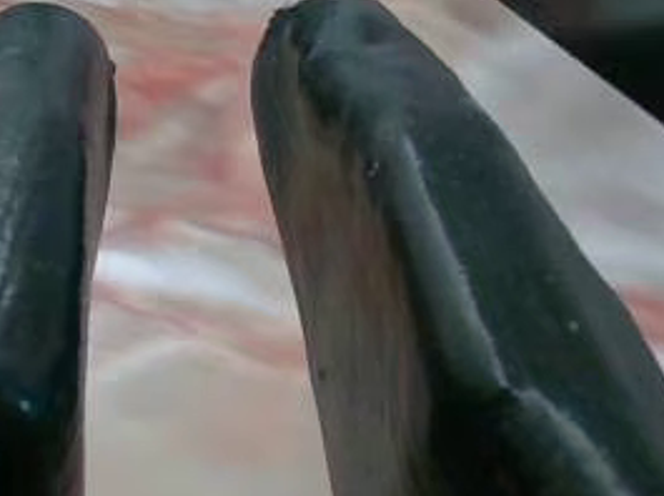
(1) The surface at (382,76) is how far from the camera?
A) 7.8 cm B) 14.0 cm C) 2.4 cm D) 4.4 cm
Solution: A) 7.8 cm
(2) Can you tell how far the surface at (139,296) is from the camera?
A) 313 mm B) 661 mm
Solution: A) 313 mm
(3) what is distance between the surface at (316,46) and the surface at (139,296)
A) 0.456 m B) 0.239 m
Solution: B) 0.239 m
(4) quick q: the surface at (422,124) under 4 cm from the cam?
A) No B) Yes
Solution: A) No
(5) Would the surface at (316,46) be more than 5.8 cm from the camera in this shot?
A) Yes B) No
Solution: A) Yes
